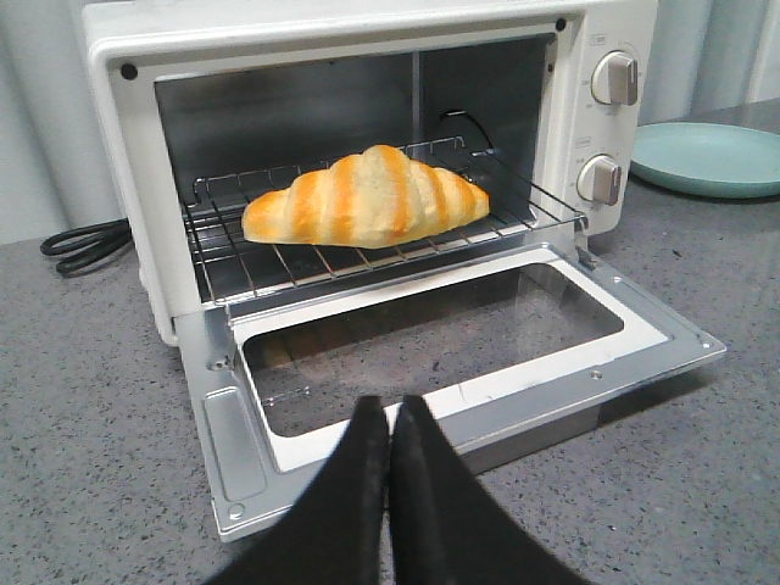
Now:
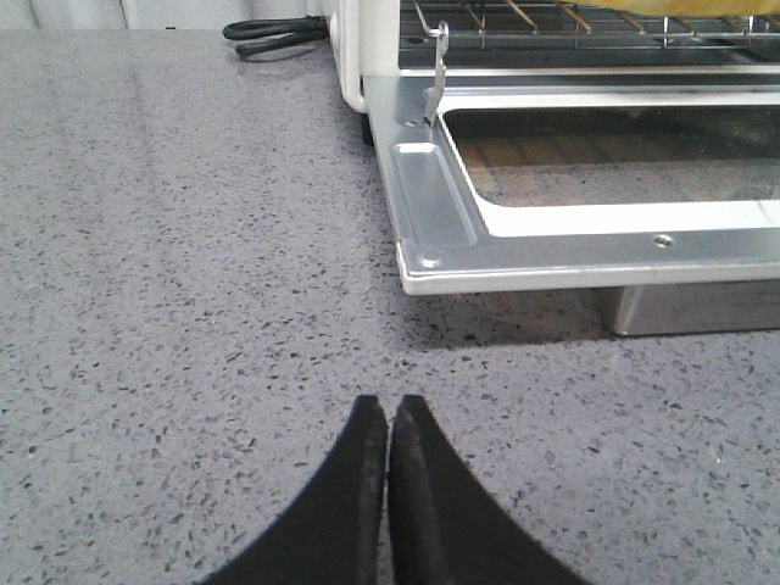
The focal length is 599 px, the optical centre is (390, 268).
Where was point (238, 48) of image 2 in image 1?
[58, 267]
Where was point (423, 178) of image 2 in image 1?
[228, 423]
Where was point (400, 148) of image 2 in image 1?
[208, 396]
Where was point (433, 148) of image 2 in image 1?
[234, 390]
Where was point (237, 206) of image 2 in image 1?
[81, 458]
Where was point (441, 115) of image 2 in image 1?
[241, 346]
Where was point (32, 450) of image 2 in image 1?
out of view
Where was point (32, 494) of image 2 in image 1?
out of view
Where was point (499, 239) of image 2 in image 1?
[285, 474]
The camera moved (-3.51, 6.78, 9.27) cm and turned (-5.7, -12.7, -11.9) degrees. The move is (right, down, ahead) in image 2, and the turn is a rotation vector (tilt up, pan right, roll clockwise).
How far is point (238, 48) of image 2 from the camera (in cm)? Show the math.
In image 1: (58, 267)
Lens distortion: small
Corrected for the turn = (58, 267) rotated by (5.7, 12.7, 11.9) degrees = (224, 160)
Shift in y = 160 - 48 = 112 px
Pixels from centre = 160 - 268 = -108 px
Depth = (focal length · move down - pixels from centre · move ahead) / shift = (599 · 6.78 - (-108) · 9.27) / 112 = (4061.22 - (-1001.16)) / 112 = 5062.38 / 112 = 45.2 cm
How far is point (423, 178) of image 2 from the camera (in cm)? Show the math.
In image 1: (228, 423)
Lens distortion: small
Corrected for the turn = (228, 423) rotated by (5.7, 12.7, 11.9) degrees = (345, 335)
Shift in y = 335 - 178 = 157 px
Pixels from centre = 335 - 268 = 67 px
Depth = (focal length · move down - pixels from centre · move ahead) / shift = (599 · 6.78 - 67 · 9.27) / 157 = (4061.22 - 621.09) / 157 = 3440.13 / 157 = 21.9 cm
